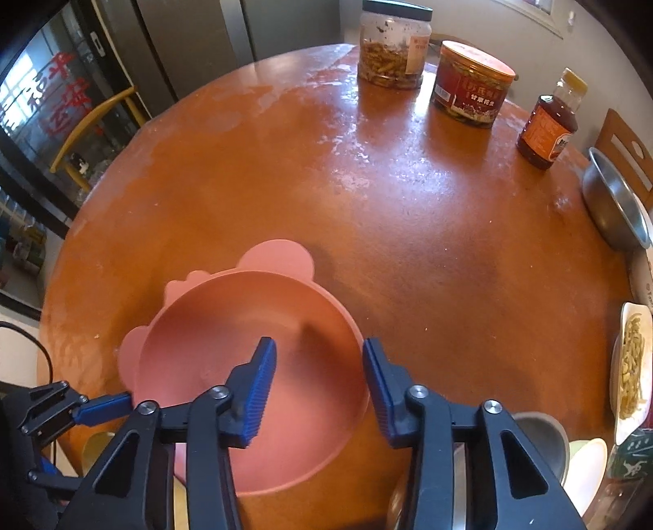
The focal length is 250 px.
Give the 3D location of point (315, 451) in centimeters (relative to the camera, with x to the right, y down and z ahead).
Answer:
(-0.4, 9.5, 11.4)

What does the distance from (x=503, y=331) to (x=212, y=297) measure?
0.209 m

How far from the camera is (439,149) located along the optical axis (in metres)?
0.219

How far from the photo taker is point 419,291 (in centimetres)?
16.7

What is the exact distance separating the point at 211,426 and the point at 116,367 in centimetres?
18.0

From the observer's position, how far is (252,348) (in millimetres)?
156

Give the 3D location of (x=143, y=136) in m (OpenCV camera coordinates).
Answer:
(-0.274, -0.219, 0.269)

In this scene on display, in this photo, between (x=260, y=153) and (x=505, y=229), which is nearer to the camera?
(x=505, y=229)

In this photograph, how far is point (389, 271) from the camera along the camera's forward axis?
0.570 ft

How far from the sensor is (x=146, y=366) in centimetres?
13.2

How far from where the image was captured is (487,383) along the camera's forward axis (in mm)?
140

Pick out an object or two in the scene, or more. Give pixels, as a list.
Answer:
- sauce bottle (547, 126)

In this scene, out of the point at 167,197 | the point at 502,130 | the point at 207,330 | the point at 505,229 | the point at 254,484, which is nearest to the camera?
the point at 254,484

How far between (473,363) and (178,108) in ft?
1.629

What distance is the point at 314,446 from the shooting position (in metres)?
0.117

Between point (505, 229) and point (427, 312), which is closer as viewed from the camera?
point (427, 312)

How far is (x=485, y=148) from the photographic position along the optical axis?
22.2 cm

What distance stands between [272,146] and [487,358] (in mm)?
268
